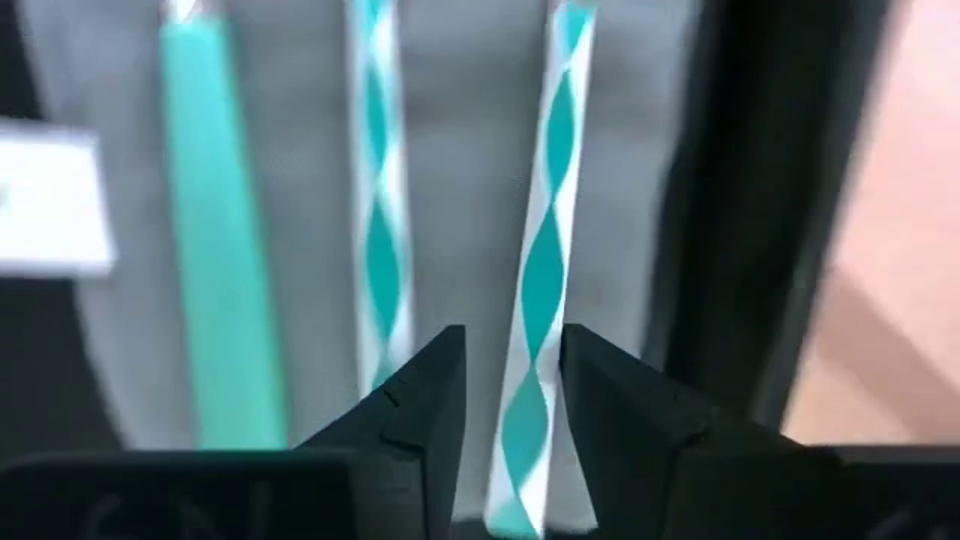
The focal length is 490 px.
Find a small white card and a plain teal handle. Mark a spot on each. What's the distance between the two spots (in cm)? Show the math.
Small white card: pixel (54, 222), depth: about 9.8 cm
Plain teal handle: pixel (225, 275), depth: about 10.1 cm
Gap in the image plane: about 3.6 cm
Depth gap = 10.1 - 9.8 = 0.3 cm
Distance = sqrt(gap in the image plane^2 + depth gap^2) = sqrt(3.6^2 + 0.3^2) = 3.6 cm
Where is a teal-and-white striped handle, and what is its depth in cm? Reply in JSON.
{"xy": [542, 287], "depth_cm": 10.5}
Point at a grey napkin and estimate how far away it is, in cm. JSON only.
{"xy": [471, 39], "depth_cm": 9.3}
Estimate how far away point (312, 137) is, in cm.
9.6
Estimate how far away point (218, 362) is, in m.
0.106
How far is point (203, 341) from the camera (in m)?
0.105
